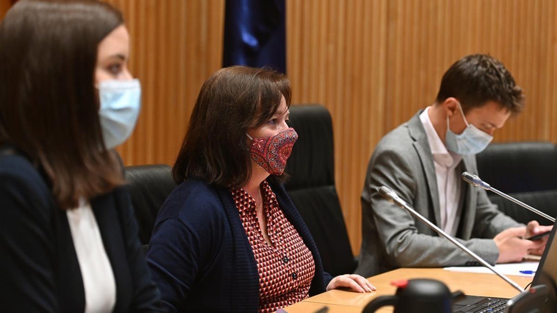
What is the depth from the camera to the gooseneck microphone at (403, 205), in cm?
382.4
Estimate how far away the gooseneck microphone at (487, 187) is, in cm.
469.9
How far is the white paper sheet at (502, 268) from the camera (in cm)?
522.7
